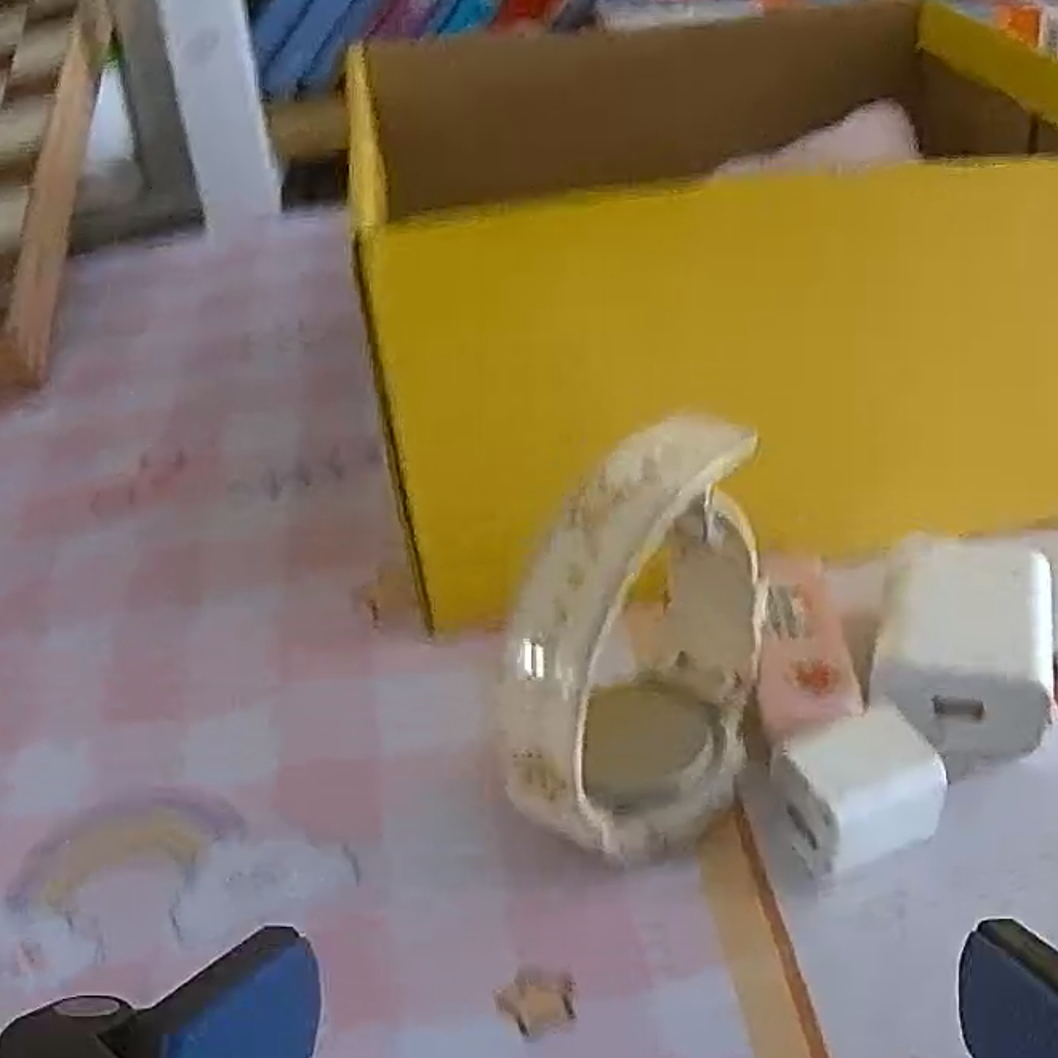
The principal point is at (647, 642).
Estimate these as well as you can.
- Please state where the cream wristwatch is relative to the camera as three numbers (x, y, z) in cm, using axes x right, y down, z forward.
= (-0.2, 2.5, 26.4)
